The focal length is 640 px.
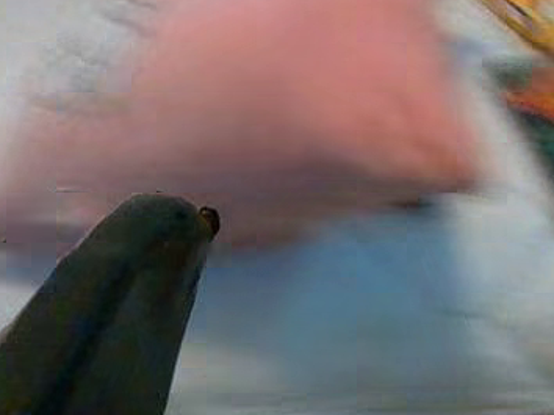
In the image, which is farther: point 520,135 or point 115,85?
point 520,135

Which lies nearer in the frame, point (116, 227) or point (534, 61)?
point (116, 227)

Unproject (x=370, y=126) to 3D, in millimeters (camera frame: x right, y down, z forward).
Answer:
(40, -35, 269)

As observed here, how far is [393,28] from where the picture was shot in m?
0.282

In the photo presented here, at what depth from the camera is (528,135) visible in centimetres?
44.1

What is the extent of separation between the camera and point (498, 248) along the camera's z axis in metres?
0.368

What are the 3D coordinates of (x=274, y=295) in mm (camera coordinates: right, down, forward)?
(-1, 48, 358)

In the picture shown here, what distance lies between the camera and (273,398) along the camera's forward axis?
34.3cm

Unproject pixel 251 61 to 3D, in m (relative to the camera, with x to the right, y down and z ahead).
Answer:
(-0.012, -0.066, 0.291)

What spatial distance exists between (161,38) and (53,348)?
0.270 metres

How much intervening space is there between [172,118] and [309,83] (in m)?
0.067

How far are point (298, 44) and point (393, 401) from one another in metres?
0.195

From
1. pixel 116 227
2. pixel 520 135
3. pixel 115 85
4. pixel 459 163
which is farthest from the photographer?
pixel 520 135

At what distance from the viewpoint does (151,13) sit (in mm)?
333

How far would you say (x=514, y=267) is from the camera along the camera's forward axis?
36.1cm

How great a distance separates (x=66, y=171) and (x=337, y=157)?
0.135m

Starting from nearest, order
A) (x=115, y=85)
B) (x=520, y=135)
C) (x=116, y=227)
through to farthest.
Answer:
(x=116, y=227) → (x=115, y=85) → (x=520, y=135)

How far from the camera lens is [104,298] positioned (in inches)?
2.83

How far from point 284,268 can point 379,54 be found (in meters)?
0.143

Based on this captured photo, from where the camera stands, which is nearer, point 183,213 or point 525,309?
point 183,213

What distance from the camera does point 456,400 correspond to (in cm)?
34.6

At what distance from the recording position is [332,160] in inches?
10.87

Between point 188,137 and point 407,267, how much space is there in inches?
5.86
